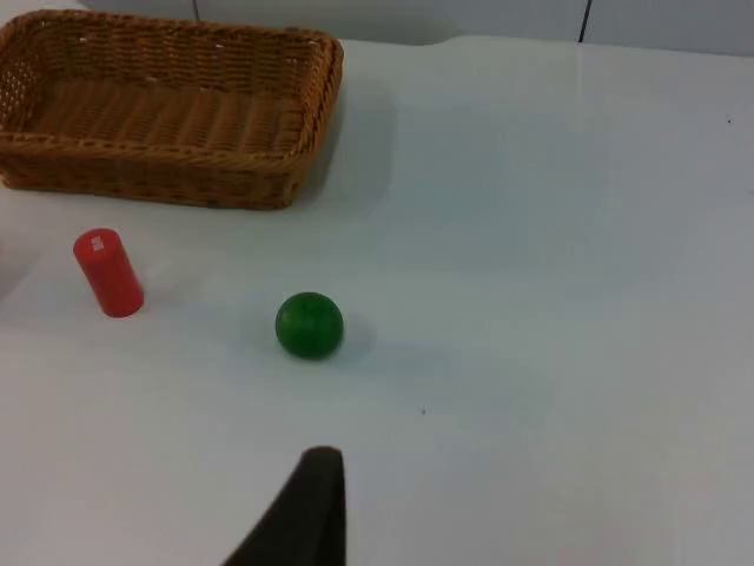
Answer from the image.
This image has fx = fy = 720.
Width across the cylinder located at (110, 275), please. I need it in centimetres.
2.9
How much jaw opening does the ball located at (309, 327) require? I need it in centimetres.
4.2
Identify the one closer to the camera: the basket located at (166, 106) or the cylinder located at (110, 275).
cylinder
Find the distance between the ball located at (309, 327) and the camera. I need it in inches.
17.6
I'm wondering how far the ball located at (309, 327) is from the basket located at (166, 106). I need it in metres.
0.318
